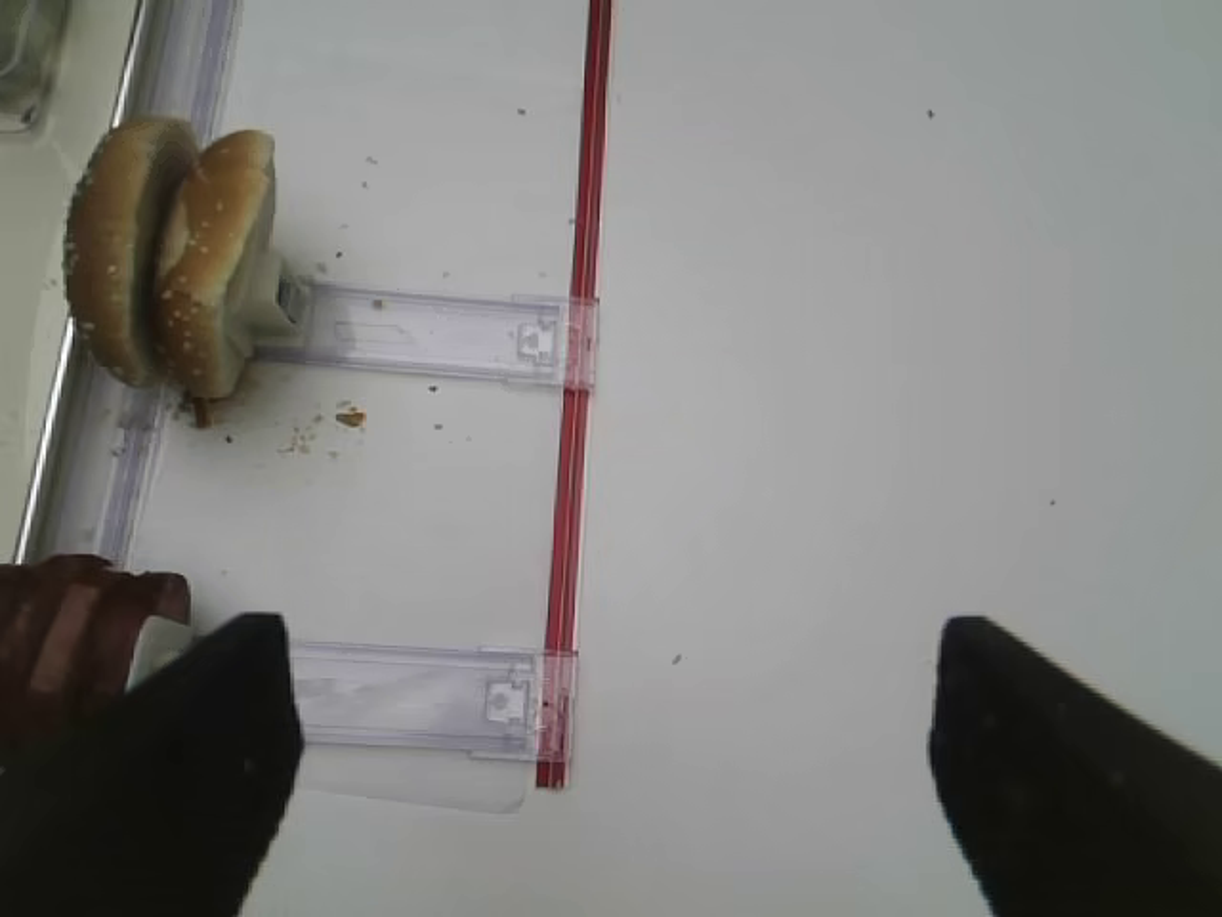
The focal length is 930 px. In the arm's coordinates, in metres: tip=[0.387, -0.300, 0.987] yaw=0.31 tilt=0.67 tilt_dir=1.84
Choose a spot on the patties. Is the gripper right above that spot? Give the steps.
Patties: at (67, 612)
Going straight down, the gripper lands at: (587, 698)
Gap right in the image ~ -0.155 m
Gap up in the image ~ 0.024 m
Image right, in the arm's axes = (cos(yaw), sin(yaw)) = (cos(0.31), sin(0.31)) = (0.952, 0.305)
Image up, in the arm's axes = (-sin(yaw), cos(yaw)) = (-0.305, 0.952)
Move = gap right * image right + gap up * image up = -0.155 * (0.952, 0.305) + 0.024 * (-0.305, 0.952) = (-0.155, -0.024) m
Target = tip + move = (0.387, -0.300) + (-0.155, -0.024) = (0.232, -0.324) m
Distance to move = sqrt((-0.155)**2 + (-0.024)**2) = 0.157 m
Lined up (within 0.02 m)? 0.157 >= 0.02, so no
